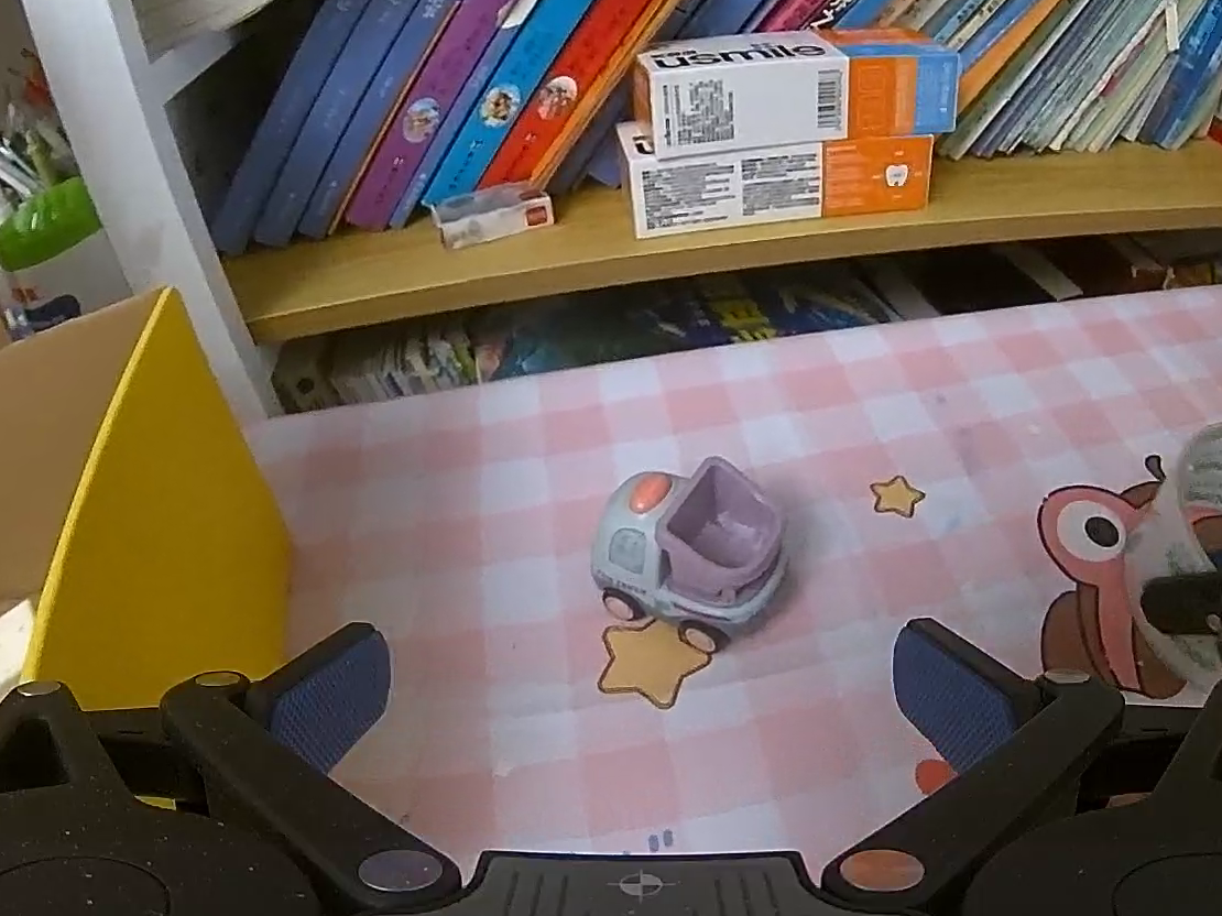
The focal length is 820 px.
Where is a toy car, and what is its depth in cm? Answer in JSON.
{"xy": [694, 553], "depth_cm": 23.2}
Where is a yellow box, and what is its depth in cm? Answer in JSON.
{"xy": [160, 498], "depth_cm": 19.3}
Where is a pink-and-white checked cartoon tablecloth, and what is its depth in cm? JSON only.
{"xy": [864, 388], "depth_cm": 34.2}
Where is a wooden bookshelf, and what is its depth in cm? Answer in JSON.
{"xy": [754, 244], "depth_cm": 36.7}
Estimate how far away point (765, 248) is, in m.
0.369
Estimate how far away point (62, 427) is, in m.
0.236
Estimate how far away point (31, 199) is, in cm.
39.8
